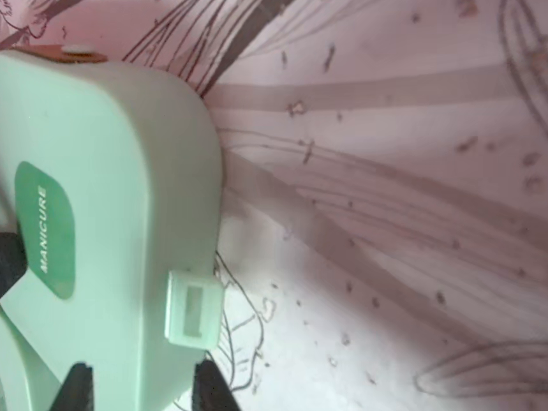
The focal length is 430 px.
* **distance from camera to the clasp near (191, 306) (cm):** 11.6
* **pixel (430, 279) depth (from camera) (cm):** 10.1
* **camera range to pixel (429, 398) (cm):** 10.7
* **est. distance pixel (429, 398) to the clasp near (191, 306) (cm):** 5.3
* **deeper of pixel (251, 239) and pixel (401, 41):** pixel (251, 239)
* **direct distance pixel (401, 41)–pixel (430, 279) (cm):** 4.4
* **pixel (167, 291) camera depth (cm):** 11.6
